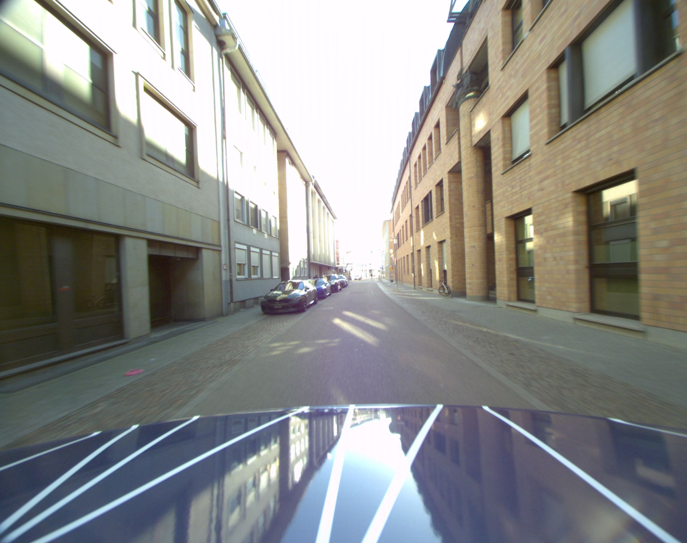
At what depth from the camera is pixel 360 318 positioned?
30.5 feet

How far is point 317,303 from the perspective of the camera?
14.7m

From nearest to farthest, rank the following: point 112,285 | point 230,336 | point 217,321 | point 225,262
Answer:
1. point 112,285
2. point 230,336
3. point 217,321
4. point 225,262

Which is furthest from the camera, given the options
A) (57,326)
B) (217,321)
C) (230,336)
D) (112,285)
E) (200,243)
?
(217,321)

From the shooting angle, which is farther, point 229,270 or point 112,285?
point 229,270

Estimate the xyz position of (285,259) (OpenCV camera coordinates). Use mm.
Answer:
(-4916, -909, 20454)

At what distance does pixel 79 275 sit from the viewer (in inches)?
229

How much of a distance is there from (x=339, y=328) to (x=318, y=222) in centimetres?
2496

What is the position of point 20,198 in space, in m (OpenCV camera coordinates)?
(-5.62, -1.23, 4.55)

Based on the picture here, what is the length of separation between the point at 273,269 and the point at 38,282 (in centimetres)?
1157

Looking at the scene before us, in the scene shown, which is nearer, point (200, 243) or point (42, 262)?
point (42, 262)

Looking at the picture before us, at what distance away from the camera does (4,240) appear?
4.67 meters

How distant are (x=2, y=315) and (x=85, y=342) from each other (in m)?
1.30

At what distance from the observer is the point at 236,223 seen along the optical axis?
1212cm

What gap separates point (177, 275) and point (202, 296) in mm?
1184

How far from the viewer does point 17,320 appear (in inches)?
188

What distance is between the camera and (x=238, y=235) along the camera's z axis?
40.1ft

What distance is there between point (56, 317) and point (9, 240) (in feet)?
5.02

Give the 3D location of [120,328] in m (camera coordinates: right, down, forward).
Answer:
(-5.48, 1.36, 6.31)

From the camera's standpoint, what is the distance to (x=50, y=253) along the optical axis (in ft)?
16.6

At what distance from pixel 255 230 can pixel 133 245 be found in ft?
25.5

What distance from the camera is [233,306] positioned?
1152 cm
